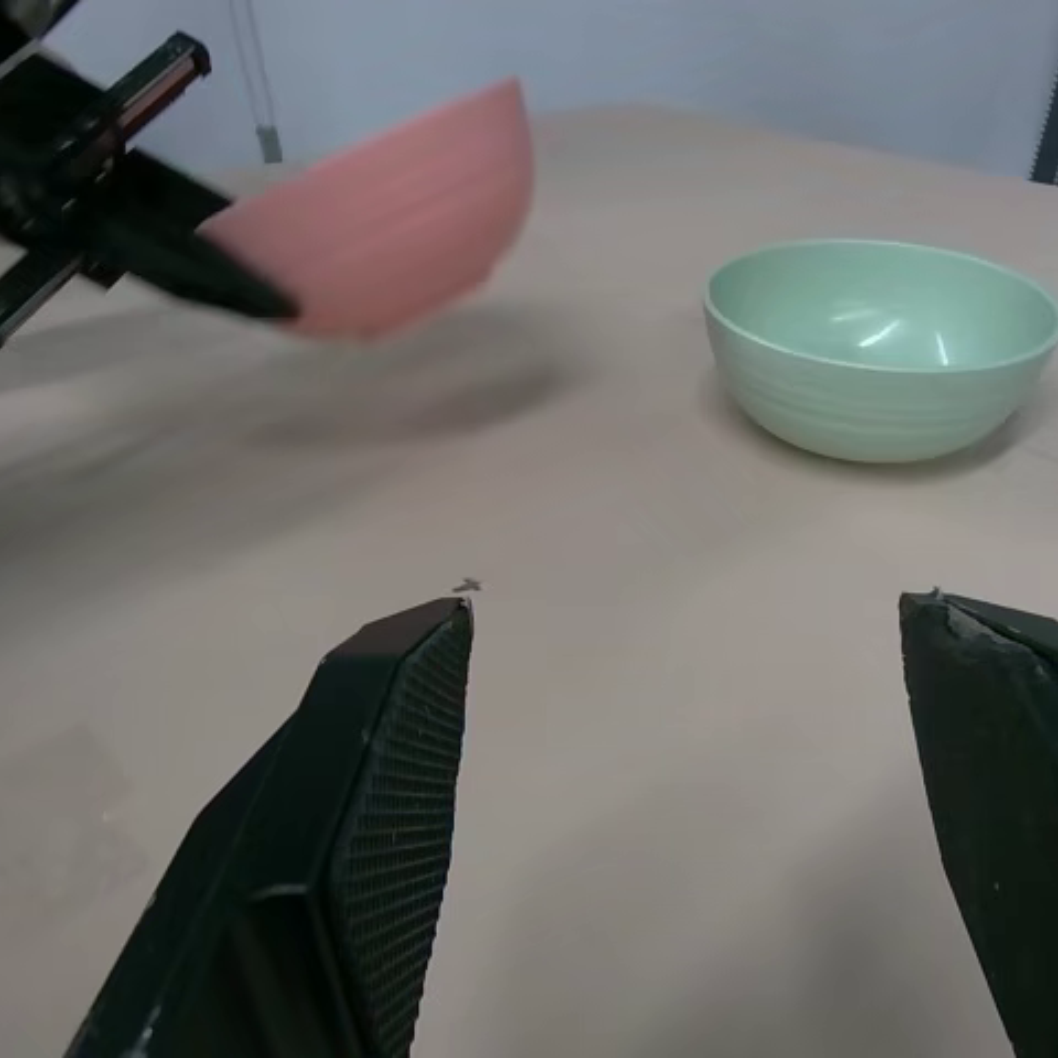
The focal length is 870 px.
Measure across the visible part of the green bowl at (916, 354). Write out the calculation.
True span: about 11.3 cm
Endpoints: (710, 340), (1048, 363)
Span in pixels = sqrt((1048 - 710)^2 + (363 - 340)^2) = 339 px
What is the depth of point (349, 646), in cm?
7.9
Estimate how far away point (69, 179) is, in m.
0.269
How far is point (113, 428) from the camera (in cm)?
35.3
